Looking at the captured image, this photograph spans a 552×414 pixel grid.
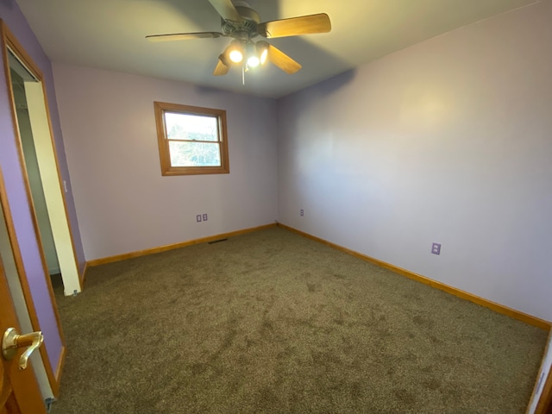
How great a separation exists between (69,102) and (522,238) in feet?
14.9

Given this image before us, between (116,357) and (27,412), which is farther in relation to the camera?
(116,357)

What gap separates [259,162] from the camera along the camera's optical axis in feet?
13.1

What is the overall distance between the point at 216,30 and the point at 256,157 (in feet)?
7.08

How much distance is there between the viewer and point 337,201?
3188 millimetres

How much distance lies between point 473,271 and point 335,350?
5.01 ft

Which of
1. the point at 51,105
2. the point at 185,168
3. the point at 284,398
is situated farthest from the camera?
the point at 185,168

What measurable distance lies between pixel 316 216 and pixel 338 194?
0.59 meters

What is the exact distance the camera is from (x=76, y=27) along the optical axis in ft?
5.90

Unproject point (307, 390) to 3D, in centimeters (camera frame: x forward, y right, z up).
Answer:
(129, 18, -105)

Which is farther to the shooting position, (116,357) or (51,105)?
(51,105)

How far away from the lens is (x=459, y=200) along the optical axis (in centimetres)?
206

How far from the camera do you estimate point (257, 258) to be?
3004 mm

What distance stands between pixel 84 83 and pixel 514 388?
4480 mm

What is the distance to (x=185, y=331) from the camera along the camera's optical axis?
1.74m

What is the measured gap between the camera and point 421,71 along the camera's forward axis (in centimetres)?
216

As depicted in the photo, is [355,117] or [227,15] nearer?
[227,15]

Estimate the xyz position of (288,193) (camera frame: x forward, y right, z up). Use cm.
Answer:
(409, 23, 24)

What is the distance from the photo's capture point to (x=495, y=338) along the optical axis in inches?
64.8

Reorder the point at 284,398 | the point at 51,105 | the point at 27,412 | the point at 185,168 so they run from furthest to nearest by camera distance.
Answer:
the point at 185,168 → the point at 51,105 → the point at 284,398 → the point at 27,412

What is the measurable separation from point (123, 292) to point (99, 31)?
2.34 metres

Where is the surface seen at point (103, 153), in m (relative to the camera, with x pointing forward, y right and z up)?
(2.76, -2.11, 0.65)

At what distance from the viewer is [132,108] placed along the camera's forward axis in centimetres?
284
